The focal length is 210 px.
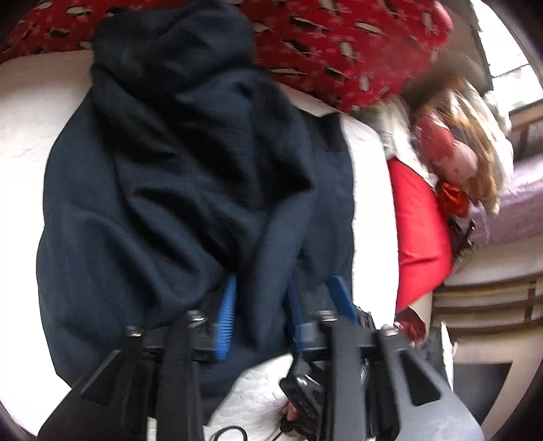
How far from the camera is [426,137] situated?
0.413 metres

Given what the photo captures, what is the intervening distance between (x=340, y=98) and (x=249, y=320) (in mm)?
396

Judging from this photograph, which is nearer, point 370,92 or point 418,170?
point 370,92

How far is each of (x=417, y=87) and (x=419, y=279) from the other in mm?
562

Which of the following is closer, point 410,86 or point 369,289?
point 369,289

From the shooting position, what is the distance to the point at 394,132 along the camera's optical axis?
40.9 centimetres

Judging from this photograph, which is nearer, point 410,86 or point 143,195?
point 143,195

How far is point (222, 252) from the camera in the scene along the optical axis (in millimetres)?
136

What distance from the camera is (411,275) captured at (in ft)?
1.209

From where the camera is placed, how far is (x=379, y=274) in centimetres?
26.6

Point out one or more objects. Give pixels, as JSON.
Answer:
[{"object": "doll", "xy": [455, 153]}]

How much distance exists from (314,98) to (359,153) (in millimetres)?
128

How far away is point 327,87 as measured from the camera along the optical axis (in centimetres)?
30.1

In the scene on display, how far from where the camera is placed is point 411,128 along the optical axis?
43.9 cm

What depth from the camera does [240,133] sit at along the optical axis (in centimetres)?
14.2

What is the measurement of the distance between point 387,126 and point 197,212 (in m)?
0.499

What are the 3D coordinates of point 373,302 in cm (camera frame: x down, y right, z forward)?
(11.1, 15.6, 25.1)

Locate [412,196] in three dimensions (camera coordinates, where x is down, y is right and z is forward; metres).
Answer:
(-0.065, 0.359, 0.407)
